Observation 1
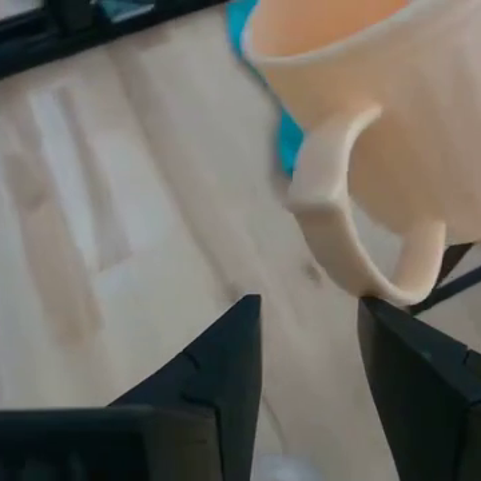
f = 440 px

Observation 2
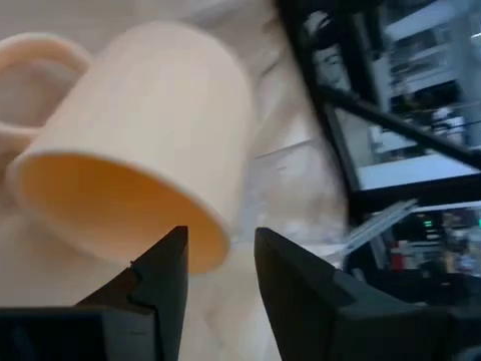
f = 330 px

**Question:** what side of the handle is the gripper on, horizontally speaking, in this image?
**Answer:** right

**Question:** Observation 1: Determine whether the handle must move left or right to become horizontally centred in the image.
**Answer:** left

